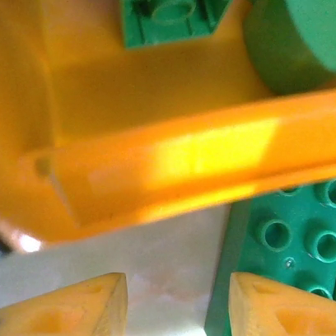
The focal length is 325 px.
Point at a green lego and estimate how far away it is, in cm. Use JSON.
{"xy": [297, 242], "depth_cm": 9.5}
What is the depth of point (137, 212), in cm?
7.6
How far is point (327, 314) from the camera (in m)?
0.066
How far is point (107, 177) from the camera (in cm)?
6.6
